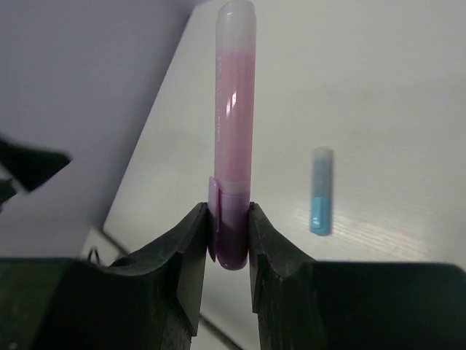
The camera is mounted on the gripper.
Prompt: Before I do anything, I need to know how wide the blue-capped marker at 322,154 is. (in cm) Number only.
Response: 2.6

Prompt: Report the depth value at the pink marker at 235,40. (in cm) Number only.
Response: 11.2

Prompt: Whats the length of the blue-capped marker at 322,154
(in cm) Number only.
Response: 12.1

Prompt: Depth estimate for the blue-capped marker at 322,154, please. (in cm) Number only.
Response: 39.6

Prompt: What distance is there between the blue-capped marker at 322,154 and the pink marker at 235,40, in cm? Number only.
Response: 30.9

